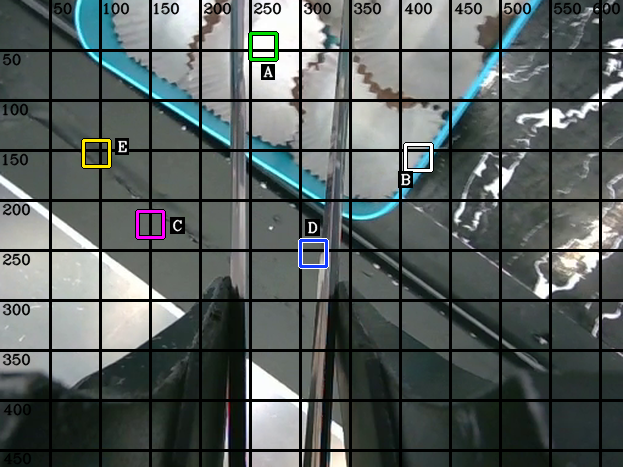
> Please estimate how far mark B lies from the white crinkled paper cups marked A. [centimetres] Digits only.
9.7
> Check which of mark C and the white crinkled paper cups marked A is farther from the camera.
mark C
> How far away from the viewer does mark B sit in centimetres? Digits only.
24.2
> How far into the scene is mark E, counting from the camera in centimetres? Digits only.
31.6
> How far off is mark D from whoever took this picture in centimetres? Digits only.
30.3
